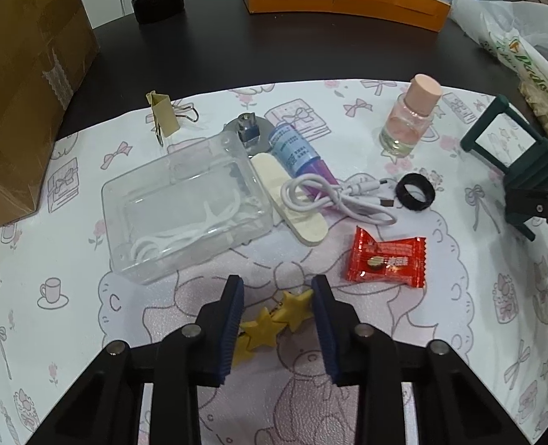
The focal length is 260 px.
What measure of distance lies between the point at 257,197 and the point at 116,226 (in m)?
0.09

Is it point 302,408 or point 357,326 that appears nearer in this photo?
point 357,326

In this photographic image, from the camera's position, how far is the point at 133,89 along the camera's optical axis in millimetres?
192

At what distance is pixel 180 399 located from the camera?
49 mm

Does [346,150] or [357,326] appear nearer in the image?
[357,326]

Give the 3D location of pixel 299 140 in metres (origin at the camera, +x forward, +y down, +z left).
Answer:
(0.144, -0.048, -0.015)

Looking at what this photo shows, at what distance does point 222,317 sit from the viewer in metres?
0.09

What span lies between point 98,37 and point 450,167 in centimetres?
51.6

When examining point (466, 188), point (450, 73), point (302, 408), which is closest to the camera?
point (302, 408)

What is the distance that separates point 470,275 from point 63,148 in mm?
342

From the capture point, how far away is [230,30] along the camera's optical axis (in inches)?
9.27

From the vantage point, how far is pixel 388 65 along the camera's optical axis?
216mm

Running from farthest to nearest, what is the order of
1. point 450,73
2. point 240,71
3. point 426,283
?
point 450,73
point 240,71
point 426,283

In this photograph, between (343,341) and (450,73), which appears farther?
(450,73)

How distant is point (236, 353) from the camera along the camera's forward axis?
0.11 meters

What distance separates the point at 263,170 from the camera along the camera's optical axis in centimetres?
15.0

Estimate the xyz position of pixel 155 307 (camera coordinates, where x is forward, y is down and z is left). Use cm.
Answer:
(12.3, 4.7, 6.5)

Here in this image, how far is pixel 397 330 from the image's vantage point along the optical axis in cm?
12.1

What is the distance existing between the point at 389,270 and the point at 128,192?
6.50 inches

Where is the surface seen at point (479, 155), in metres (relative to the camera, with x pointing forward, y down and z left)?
(0.173, -0.060, -0.188)

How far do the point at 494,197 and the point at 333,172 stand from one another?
15.0cm

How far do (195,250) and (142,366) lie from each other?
7.9cm

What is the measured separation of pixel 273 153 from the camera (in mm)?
155
